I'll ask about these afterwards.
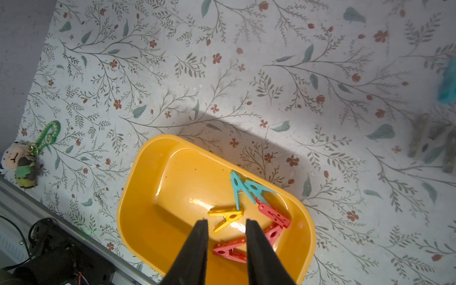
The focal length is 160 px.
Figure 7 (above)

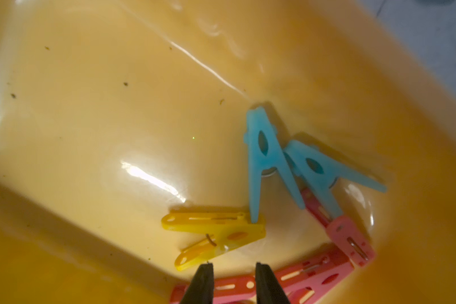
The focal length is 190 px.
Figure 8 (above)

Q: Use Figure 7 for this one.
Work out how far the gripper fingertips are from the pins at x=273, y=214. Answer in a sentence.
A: The gap from the gripper tips to the pins at x=273, y=214 is around 16.0 cm.
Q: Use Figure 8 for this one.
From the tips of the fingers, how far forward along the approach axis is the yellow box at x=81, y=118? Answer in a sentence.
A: For the fingertips to be even with the yellow box at x=81, y=118, the arm must advance 3.6 cm.
